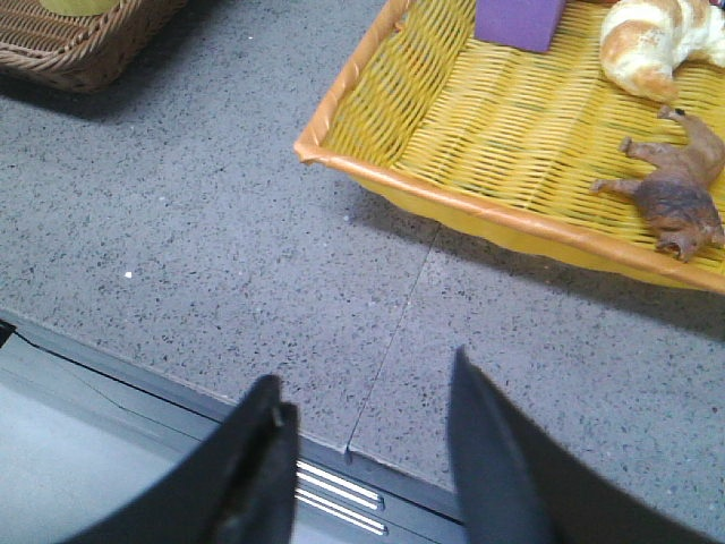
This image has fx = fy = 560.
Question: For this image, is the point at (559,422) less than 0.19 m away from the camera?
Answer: nope

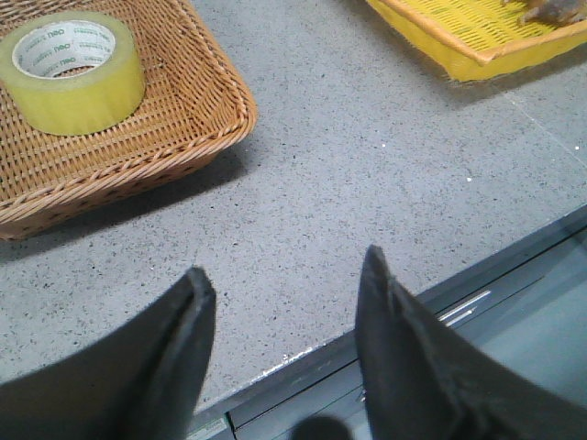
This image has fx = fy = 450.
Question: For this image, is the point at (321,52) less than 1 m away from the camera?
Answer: yep

